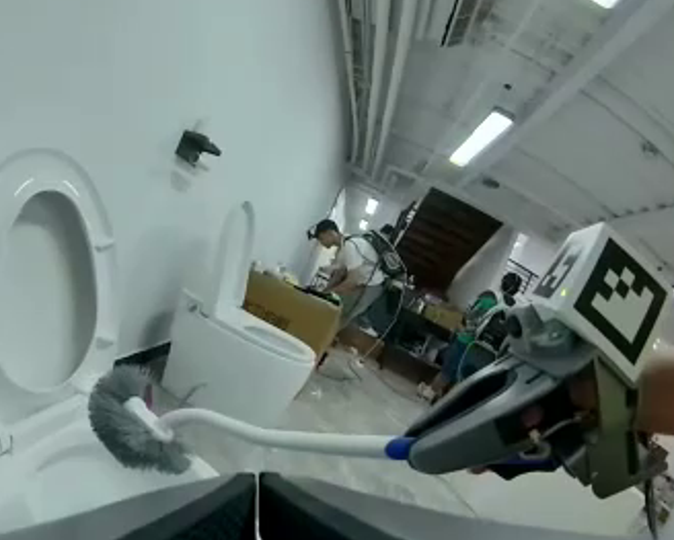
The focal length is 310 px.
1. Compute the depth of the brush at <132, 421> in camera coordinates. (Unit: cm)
approx. 18 centimeters
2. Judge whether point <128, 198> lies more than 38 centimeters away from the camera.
yes
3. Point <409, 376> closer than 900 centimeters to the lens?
yes
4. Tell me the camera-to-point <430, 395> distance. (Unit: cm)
approx. 357 centimeters
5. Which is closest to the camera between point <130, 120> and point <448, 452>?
point <448, 452>
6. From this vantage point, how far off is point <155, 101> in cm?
approx. 86 centimeters
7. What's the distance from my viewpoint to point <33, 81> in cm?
approx. 44 centimeters
